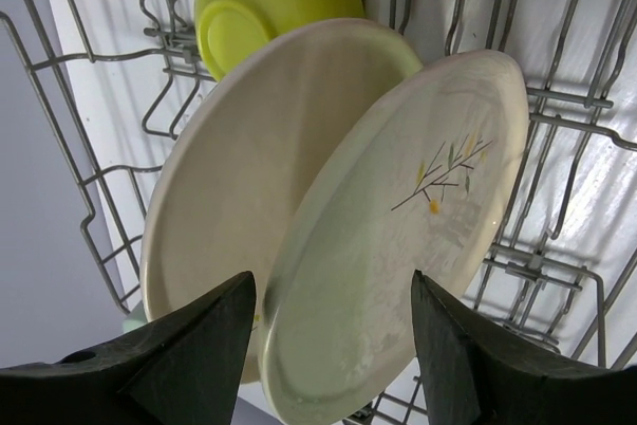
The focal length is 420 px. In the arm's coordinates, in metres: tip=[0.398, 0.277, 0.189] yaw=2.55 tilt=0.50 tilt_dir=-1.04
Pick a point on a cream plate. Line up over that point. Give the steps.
Cream plate: at (409, 197)
Where the gripper would land: (362, 244)
Gap right in the picture ≈ 0.008 m
Gap up in the picture ≈ 0.006 m
Picture right, in the arm's axes = (cos(yaw), sin(yaw)) = (cos(2.55), sin(2.55)) = (-0.830, 0.558)
Picture up, in the arm's axes = (-sin(yaw), cos(yaw)) = (-0.558, -0.830)
Move = gap right · picture right + gap up · picture up = 0.008 · (-0.830, 0.558) + 0.006 · (-0.558, -0.830) = (-0.010, -0.001) m
Target = tip + move = (0.398, 0.277) + (-0.010, -0.001) = (0.388, 0.276) m
Length of the move = √((-0.010)² + (-0.001)²) = 0.010 m
Lined up before the move (within 0.02 m)? 0.010 < 0.02, so yes
